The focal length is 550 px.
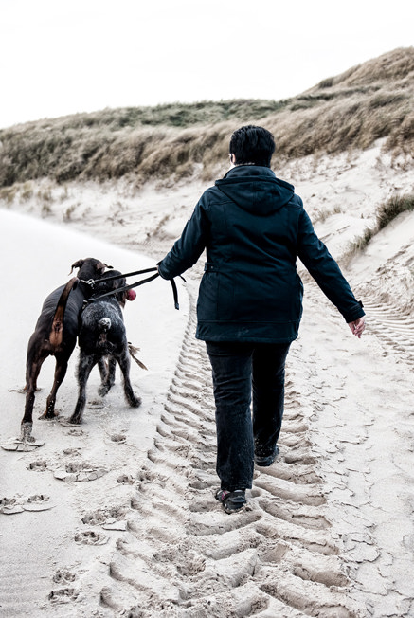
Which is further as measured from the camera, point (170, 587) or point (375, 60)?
point (375, 60)

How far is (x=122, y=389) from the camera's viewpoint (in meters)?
4.73

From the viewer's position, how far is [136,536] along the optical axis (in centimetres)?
265

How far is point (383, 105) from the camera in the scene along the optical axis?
16828 mm

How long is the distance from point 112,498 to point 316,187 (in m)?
12.4

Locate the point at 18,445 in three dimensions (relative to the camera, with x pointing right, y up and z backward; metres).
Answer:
(-1.22, -0.89, -3.59)

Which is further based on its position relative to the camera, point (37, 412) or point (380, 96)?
point (380, 96)

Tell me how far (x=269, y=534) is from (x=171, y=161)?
59.1ft

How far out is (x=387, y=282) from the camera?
8.18m

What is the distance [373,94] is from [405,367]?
51.3 ft

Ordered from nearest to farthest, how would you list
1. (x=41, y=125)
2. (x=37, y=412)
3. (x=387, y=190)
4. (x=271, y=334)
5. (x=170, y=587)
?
(x=170, y=587)
(x=271, y=334)
(x=37, y=412)
(x=387, y=190)
(x=41, y=125)

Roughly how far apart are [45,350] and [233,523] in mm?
1898

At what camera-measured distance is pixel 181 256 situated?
3000 mm

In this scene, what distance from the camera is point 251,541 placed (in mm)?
2629

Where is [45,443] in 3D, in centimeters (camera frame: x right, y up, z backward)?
(-107, -89, -368)

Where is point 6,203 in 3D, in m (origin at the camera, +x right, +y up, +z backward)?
(-7.41, 3.90, -20.48)

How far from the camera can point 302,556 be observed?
2498 mm

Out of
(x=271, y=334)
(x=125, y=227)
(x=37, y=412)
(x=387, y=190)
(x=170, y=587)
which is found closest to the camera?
(x=170, y=587)

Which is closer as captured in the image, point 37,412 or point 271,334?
point 271,334

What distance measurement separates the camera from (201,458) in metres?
3.50

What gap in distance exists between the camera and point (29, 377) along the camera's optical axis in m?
3.91

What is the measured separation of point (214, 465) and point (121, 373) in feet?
4.08

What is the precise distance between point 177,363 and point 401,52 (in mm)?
25067
